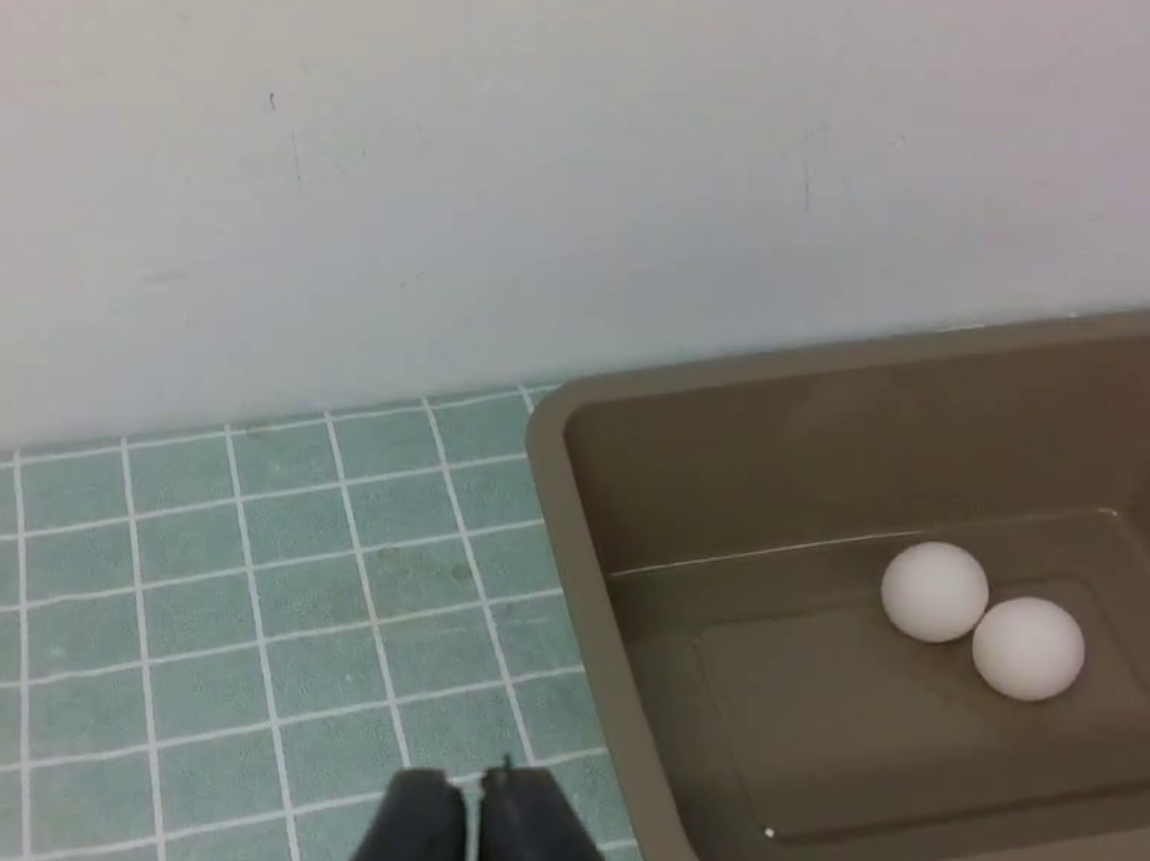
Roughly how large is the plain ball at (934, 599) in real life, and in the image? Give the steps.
Real size ≈ 4.1 cm
Edge pixels: (934, 542), (934, 642)
Apparent size = 642 - 542 = 100 px
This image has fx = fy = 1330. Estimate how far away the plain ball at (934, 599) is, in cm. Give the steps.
Distance from the camera = focal length * real size / apparent size = 1330 * 4.1 / 100 = 54.5 cm
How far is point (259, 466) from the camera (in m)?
0.615
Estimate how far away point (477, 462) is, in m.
0.617
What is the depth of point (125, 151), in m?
0.519
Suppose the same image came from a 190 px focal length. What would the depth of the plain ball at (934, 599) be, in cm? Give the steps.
Distance from the camera = focal length * real size / apparent size = 190 * 4.1 / 100 = 7.8 cm
